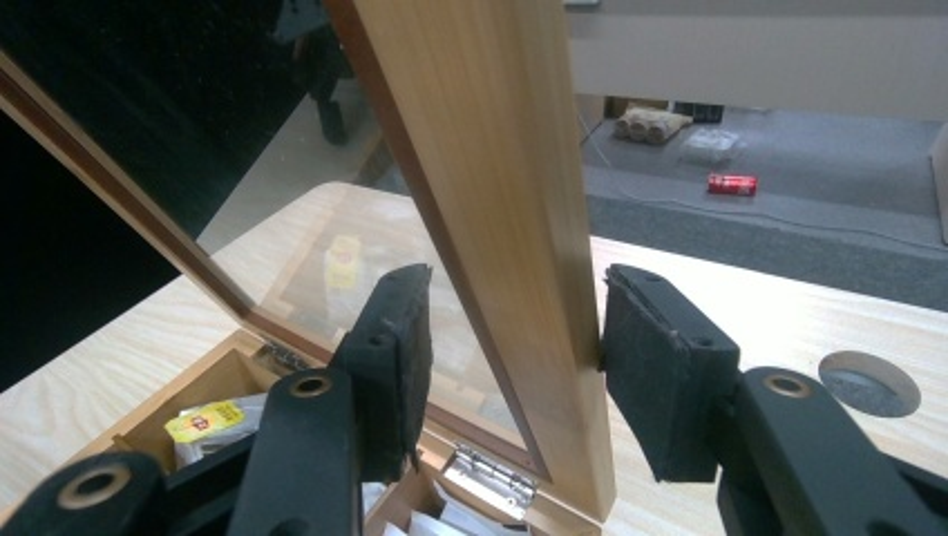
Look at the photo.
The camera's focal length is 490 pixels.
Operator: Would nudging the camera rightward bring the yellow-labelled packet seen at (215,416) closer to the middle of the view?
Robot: no
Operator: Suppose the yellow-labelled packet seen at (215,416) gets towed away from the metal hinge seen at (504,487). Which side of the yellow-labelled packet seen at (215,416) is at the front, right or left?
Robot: left
